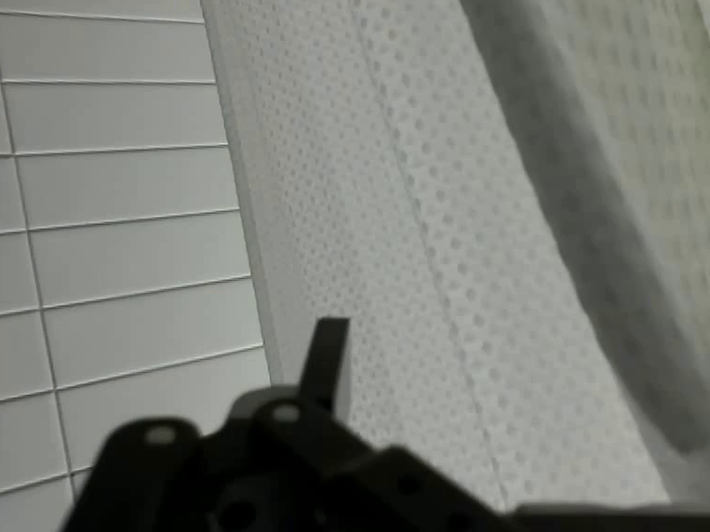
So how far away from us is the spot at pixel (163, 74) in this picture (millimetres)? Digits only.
731
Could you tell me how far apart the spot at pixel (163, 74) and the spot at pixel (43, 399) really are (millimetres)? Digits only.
342
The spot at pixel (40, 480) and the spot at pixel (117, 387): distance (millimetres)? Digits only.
96
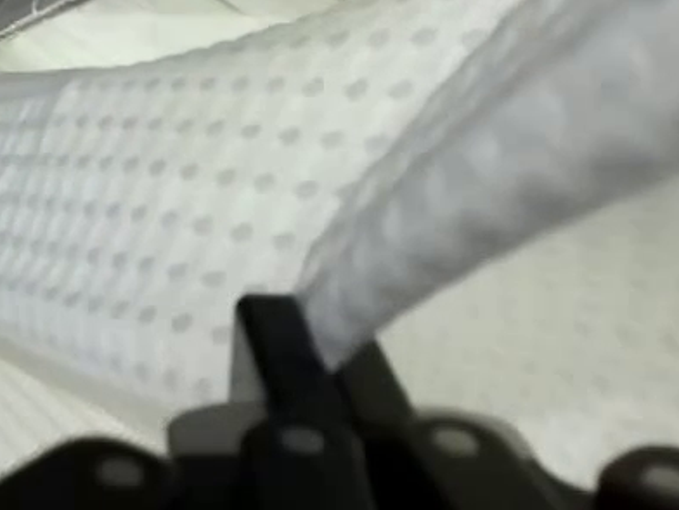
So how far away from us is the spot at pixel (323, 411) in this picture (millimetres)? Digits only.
138
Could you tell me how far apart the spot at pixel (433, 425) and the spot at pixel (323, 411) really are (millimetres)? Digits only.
11
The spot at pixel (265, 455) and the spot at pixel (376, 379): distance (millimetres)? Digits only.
26
